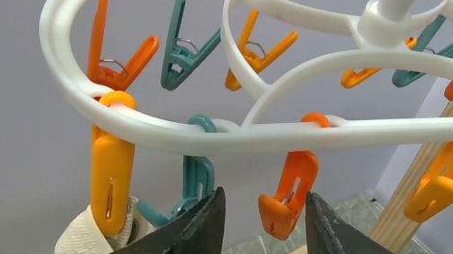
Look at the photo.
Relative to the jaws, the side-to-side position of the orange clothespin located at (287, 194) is 1.0cm right.
